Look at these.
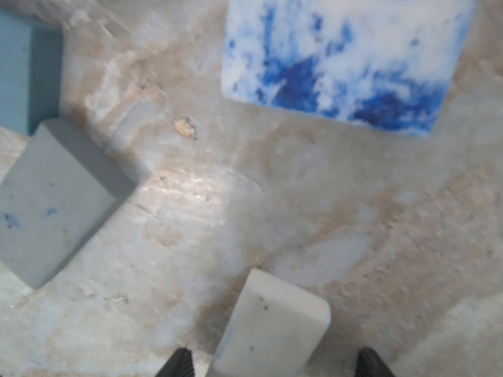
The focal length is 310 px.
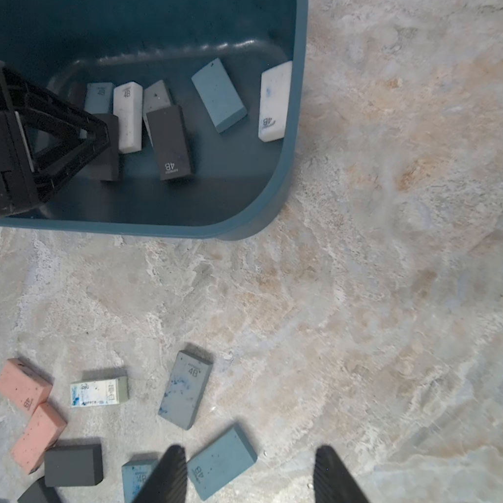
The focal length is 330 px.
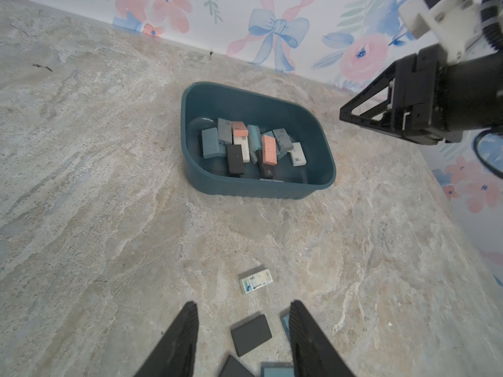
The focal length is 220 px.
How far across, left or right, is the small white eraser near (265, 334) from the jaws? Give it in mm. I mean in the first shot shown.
left 4 mm
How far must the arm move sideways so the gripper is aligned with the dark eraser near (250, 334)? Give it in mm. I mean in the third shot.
right 6 mm
